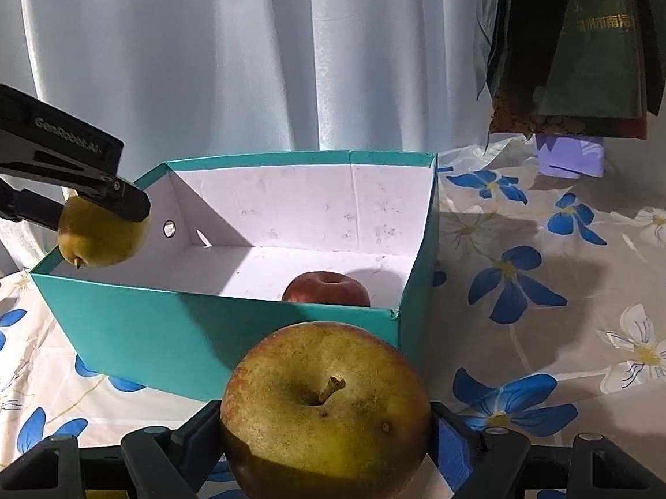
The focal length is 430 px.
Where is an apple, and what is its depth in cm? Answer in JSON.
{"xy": [323, 411], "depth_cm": 10.8}
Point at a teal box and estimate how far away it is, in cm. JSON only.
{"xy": [169, 320], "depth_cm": 24.7}
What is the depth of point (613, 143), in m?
0.485
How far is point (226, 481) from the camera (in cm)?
25.4
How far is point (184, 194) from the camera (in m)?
0.439
